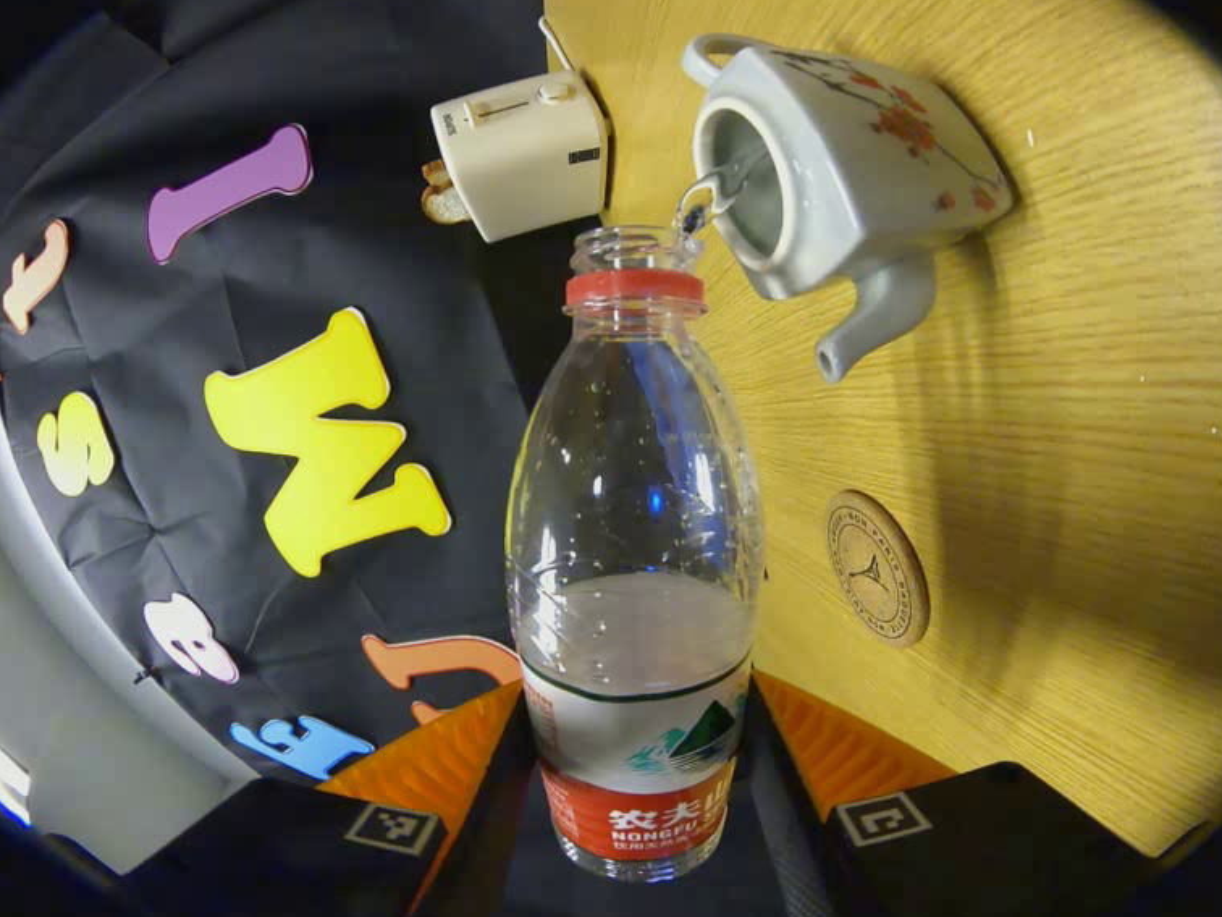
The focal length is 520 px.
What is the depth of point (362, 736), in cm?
67.6
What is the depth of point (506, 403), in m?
0.575
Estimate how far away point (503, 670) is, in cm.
64.5
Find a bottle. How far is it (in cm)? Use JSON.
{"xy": [634, 494], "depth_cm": 9.4}
